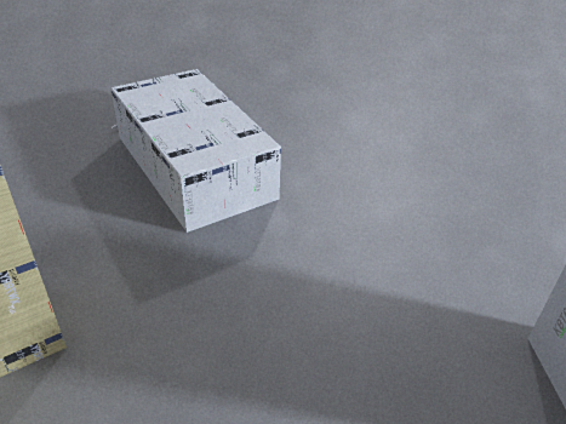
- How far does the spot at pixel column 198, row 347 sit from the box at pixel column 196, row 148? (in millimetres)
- 167 millimeters
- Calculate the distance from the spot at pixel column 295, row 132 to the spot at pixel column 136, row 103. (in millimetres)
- 171 millimeters
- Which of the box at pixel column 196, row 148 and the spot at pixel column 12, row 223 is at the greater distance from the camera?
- the box at pixel column 196, row 148
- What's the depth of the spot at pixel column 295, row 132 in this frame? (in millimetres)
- 592 millimeters
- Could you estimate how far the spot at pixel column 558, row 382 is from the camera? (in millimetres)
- 352 millimeters
